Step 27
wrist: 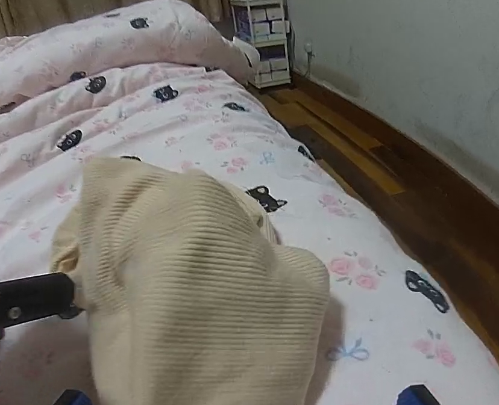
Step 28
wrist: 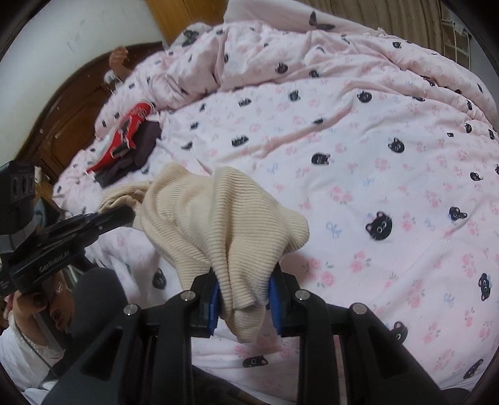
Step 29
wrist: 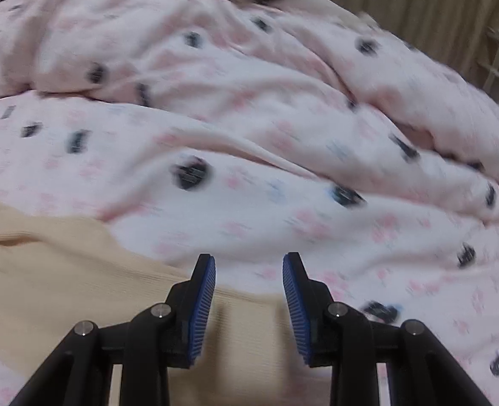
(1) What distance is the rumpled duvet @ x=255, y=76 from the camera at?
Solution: 0.235 m.
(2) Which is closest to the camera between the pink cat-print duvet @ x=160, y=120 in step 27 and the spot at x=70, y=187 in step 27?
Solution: The spot at x=70, y=187 in step 27.
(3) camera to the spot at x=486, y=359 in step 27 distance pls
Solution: 0.148 m.
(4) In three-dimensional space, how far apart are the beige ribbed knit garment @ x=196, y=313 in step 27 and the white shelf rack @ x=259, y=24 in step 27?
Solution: 1.953 m.
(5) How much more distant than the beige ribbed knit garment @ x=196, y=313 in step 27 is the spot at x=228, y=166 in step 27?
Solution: 0.181 m.
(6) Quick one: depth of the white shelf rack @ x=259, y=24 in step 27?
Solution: 1.798 m.
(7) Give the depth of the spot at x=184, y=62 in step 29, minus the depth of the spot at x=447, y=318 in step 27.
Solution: 0.091 m.
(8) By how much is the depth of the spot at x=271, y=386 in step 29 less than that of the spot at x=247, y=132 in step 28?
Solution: 0.211 m.
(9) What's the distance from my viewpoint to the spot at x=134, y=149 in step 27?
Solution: 0.357 m.
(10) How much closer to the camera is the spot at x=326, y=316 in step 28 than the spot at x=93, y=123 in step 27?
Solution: 0.371 m.
